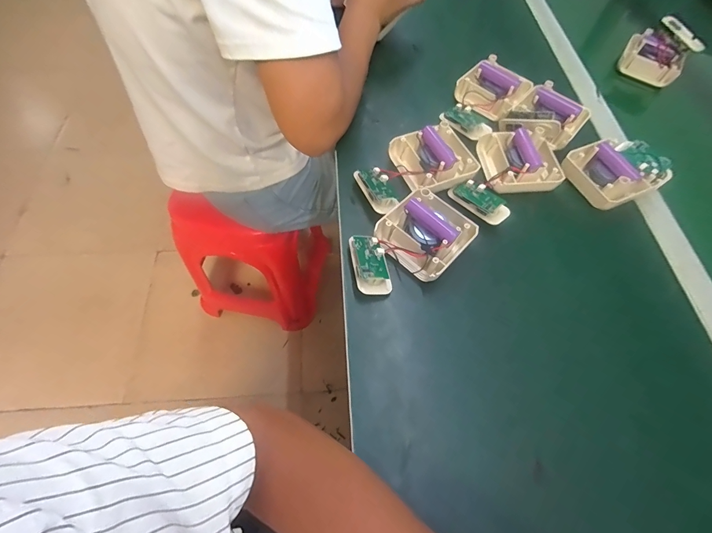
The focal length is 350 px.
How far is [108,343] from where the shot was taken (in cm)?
109.7

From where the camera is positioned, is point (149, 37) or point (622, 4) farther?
point (622, 4)

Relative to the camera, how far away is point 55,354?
1061 mm

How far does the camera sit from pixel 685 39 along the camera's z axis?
56.1 centimetres

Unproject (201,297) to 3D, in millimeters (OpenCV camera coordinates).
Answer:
(-518, 104, 1162)

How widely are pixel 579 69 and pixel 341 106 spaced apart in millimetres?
464

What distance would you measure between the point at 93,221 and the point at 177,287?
0.40 m

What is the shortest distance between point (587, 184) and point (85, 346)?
1.36 m

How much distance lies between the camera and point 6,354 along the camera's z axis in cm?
104.4

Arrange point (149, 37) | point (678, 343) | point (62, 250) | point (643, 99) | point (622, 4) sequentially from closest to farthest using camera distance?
point (678, 343), point (149, 37), point (643, 99), point (622, 4), point (62, 250)

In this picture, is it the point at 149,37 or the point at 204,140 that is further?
the point at 204,140

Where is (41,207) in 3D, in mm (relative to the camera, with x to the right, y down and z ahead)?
(-1123, -212, 1237)

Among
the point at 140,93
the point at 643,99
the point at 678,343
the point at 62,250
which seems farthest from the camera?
the point at 62,250

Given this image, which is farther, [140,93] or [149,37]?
[140,93]

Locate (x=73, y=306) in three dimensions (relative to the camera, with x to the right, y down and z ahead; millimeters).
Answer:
(-918, 131, 1126)

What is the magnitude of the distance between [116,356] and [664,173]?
4.512ft

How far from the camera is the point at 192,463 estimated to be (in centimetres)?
20.6

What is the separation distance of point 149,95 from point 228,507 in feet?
1.72

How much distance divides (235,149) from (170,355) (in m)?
0.82

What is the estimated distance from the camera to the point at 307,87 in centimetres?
40.0

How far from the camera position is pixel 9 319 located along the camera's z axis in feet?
3.54

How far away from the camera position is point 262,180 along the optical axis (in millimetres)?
626

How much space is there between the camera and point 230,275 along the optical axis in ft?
3.86
